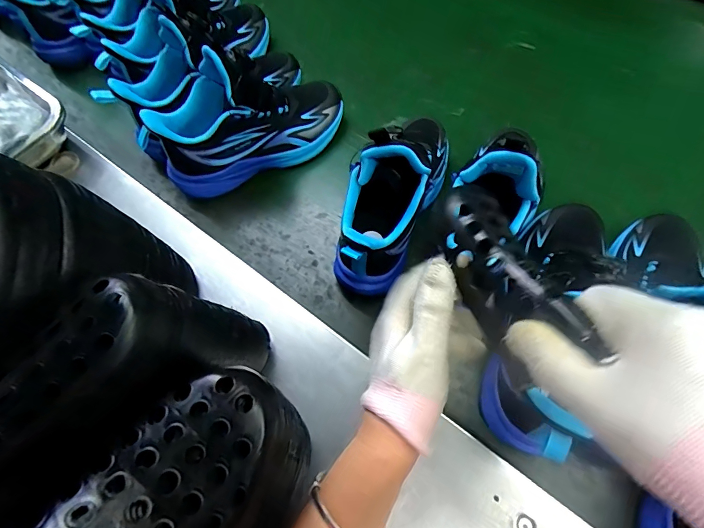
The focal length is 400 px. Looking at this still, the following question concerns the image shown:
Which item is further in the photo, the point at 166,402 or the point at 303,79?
the point at 303,79

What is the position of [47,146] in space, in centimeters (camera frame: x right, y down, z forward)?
(-37.7, -14.6, 50.3)

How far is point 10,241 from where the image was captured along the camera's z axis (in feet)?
0.818

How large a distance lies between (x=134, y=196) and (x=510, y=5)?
62.3cm

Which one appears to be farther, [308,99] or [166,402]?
[308,99]

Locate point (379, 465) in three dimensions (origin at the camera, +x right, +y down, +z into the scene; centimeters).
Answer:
(1.8, 12.5, 24.5)

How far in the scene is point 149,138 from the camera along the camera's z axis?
0.462m

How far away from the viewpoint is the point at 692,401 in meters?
0.142

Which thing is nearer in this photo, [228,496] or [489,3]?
[228,496]

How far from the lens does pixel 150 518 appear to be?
0.193 meters

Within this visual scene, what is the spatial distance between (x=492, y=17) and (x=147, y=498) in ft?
2.393

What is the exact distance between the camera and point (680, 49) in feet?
1.906

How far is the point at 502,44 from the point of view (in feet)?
2.042

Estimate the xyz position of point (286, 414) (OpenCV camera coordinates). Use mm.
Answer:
(-41, 96, 254)

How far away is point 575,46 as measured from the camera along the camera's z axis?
61.4 cm

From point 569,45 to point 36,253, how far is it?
2.411 feet

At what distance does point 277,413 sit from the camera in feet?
0.786

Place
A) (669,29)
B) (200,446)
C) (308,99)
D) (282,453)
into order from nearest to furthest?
(200,446) → (282,453) → (308,99) → (669,29)

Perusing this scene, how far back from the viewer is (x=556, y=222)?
416 mm

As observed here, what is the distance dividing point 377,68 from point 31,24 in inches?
20.72

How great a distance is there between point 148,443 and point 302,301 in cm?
25.0

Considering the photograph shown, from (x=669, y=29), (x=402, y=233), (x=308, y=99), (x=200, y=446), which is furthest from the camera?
(x=669, y=29)

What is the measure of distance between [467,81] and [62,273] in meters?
0.577
